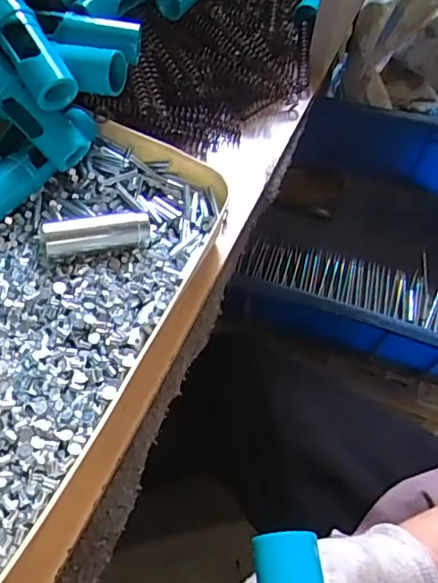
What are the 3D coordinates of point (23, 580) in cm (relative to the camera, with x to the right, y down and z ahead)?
(-9.8, 14.5, 27.3)

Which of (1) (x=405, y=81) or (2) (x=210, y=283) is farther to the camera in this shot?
(1) (x=405, y=81)

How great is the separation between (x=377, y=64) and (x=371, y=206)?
0.288 meters

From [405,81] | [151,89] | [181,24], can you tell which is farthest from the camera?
[405,81]

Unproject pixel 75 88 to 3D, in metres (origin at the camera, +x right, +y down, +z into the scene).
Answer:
(-0.094, -0.133, 0.340)

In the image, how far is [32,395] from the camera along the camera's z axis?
0.280m

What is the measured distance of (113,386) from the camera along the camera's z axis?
0.958 feet

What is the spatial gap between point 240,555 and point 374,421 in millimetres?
400

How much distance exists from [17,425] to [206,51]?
1.181ft

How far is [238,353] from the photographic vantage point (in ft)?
1.956

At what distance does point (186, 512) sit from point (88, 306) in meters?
0.603

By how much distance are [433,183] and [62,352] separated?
2.118ft

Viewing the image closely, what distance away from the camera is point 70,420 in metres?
0.276

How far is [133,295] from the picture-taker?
333 millimetres

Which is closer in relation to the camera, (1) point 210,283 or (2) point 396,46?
(1) point 210,283

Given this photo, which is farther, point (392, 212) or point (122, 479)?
point (392, 212)

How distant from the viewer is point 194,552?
2.687ft

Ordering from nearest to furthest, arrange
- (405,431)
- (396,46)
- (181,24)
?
(181,24)
(405,431)
(396,46)

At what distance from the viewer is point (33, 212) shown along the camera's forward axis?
0.365 meters

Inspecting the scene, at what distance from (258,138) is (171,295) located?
222 millimetres

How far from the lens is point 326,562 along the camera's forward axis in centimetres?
29.8

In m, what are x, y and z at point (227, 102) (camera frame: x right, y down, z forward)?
(0.008, -0.175, 0.488)

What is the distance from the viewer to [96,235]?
33.9cm
